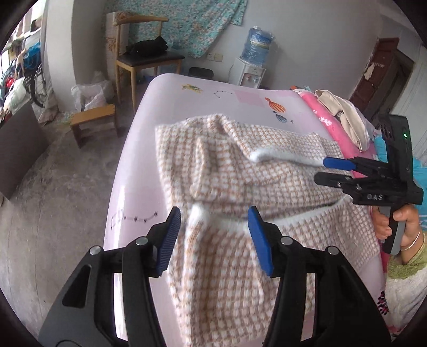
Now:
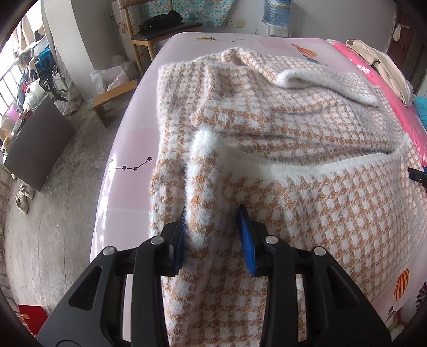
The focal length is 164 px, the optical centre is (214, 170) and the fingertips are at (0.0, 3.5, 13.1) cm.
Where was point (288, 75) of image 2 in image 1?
[259, 155]
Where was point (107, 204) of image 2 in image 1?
[118, 245]
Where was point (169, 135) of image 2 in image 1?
[176, 202]
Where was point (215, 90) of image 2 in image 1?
[207, 167]
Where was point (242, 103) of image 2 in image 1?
[225, 180]
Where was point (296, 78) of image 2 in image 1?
[264, 157]
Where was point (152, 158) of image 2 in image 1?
[158, 213]
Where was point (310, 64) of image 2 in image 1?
[277, 134]
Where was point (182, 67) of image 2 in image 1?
[178, 134]
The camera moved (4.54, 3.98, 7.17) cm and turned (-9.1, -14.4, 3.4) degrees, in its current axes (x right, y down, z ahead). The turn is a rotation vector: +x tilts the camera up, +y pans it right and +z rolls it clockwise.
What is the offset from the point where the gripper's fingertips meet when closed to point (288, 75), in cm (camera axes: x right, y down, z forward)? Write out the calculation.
Match in image 1: (259, 155)
Lens distortion: too large to triangulate
Depth by eye: about 15.3 cm
Right of the camera: about 8.6 cm
Down from the camera: about -11.0 cm
Offset = (right, down, depth) - fingertips = (8.6, -11.0, 15.3) - (0.0, 3.5, 13.1) = (8.6, -14.5, 2.2) cm
If I closed now, would that point be between the fingertips? no
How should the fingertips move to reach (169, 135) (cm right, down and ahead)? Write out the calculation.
Match in image 1: (176, 202)
Lens distortion: small
Corrected for the turn = (176, 202) rotated by (9.1, 14.4, -3.4) degrees = (219, 176)
Disparity in x = 219 - 169 = 50 px
Pixels from centre = 219 - 214 = 5 px
Depth = (focal length * move right - pixels from centre * move ahead) / disparity = (164 * 4.54 - 5 * 7.17) / 50 = (744.56 - 35.85) / 50 = 708.71 / 50 = 14.2 cm
Right of the camera: about -4.1 cm
Down from the camera: about -3.2 cm
Offset = (right, down, depth) - fingertips = (-4.1, -3.2, 14.2) - (0.0, 3.5, 13.1) = (-4.1, -6.7, 1.1) cm
If I closed now, would that point be between the fingertips? no
